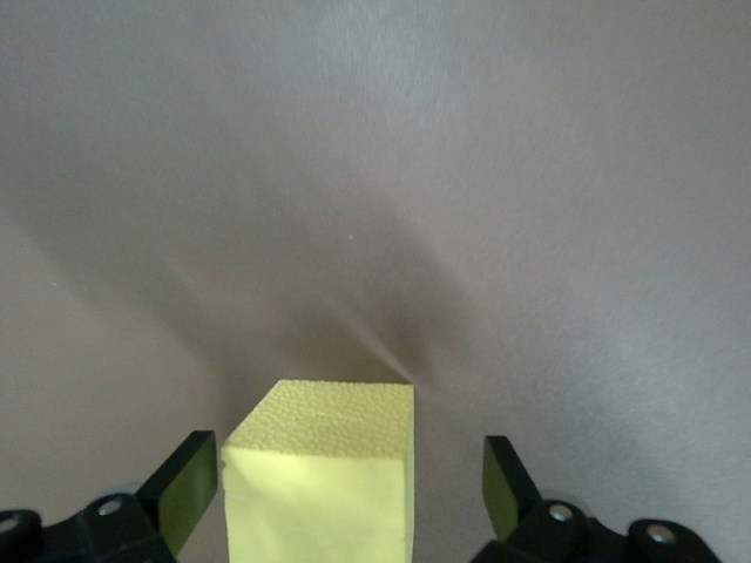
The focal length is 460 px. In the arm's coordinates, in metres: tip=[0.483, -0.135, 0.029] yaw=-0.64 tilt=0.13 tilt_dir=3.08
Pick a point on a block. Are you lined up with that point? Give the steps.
Block: at (322, 469)
Where the gripper would land: (350, 458)
Gap right in the image ~ -0.005 m
Gap up in the image ~ 0.009 m (as if seen from straight overhead; perspective puts the point's pixel below the landing spot)
Image right, in the arm's axes = (cos(yaw), sin(yaw)) = (cos(-0.64), sin(-0.64)) = (0.802, -0.597)
Image up, in the arm's axes = (-sin(yaw), cos(yaw)) = (0.597, 0.802)
Move = gap right * image right + gap up * image up = -0.005 * (0.802, -0.597) + 0.009 * (0.597, 0.802) = (0.001, 0.010) m
New position = tip + move = (0.483, -0.135) + (0.001, 0.010) = (0.484, -0.125) m
Length of the move = sqrt(0.001**2 + 0.010**2) = 0.010 m
Lined up (within 0.02 m)? 0.010 < 0.02, so yes
